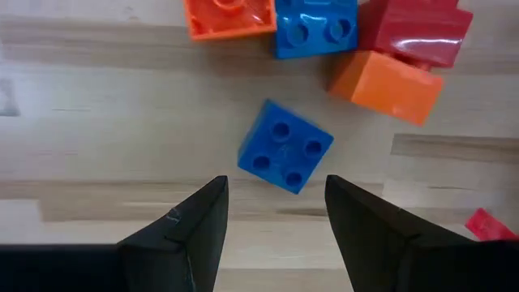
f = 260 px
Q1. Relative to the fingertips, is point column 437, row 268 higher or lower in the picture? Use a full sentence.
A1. In the picture, point column 437, row 268 appears lower than the fingertips.

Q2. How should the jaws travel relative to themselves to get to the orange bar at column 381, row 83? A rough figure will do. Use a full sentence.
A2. The TCP reaches the orange bar at column 381, row 83 after a tool-frame translation of 4 centimetres to the right, 4 centimetres up and 1 centimetre forward.

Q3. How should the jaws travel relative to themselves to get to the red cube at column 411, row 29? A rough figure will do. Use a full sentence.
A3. The TCP reaches the red cube at column 411, row 29 after a tool-frame translation of 4 centimetres to the right, 6 centimetres up and 1 centimetre forward.

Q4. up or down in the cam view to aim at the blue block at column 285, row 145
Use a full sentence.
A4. As shown by the wrist cam, the gripper reaches the blue block at column 285, row 145 in aim by moving up.

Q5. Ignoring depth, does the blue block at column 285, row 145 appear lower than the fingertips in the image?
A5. No.

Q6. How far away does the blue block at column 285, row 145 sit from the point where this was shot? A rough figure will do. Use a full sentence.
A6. The distance from the camera to the blue block at column 285, row 145 is 12 centimetres.

